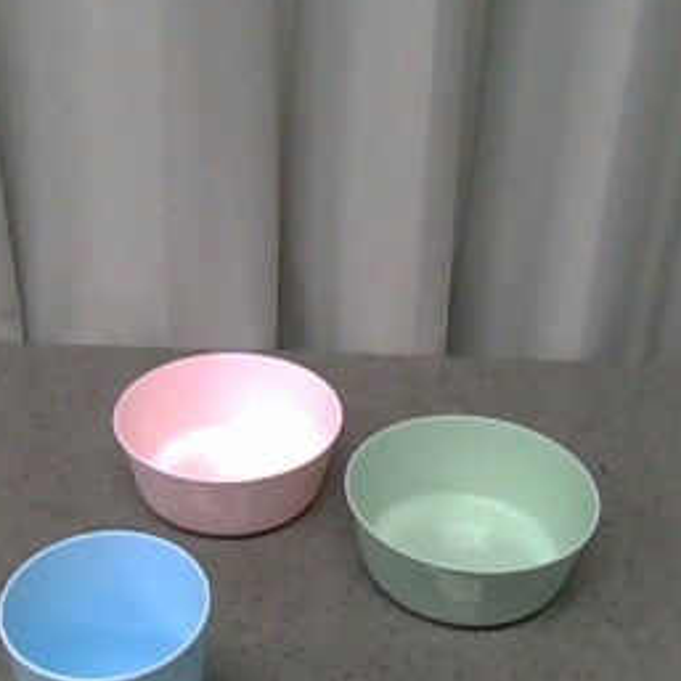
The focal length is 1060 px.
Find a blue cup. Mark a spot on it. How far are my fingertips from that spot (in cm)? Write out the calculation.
Where the fingertips would meet: pixel (347, 596), depth ≈ 10.0 cm
Blue cup: pixel (107, 610), depth ≈ 42.8 cm
Ahead = object depth − fingertip depth = 42.8 − 10.0 = 32.8 cm
Right of the fingertips ≈ -7.1 cm
Down from the fingertips ≈ 7.9 cm
Distance = √(ahead² + right² + down²) = √(32.8² + (-7.1)² + 7.9²) = 34.5 cm
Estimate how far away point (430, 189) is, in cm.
65.0
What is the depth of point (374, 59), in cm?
61.4
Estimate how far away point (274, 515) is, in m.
0.535
